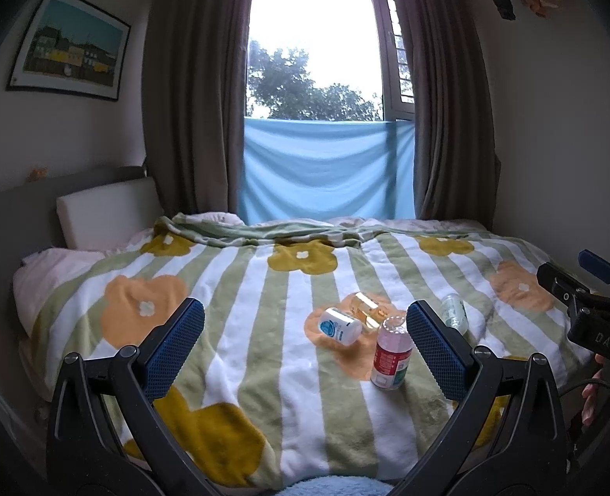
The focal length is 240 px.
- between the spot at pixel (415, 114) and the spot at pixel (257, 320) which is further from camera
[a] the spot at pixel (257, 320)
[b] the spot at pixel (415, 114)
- [b] the spot at pixel (415, 114)
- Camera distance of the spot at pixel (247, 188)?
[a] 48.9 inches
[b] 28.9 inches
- [a] 48.9 inches
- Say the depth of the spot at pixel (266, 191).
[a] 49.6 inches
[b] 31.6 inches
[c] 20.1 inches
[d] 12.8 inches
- [a] 49.6 inches
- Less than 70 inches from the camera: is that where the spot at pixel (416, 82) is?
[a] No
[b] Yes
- [b] Yes
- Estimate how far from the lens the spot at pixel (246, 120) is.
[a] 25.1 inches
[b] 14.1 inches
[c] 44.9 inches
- [c] 44.9 inches
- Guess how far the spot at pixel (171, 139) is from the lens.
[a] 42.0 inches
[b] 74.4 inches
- [a] 42.0 inches
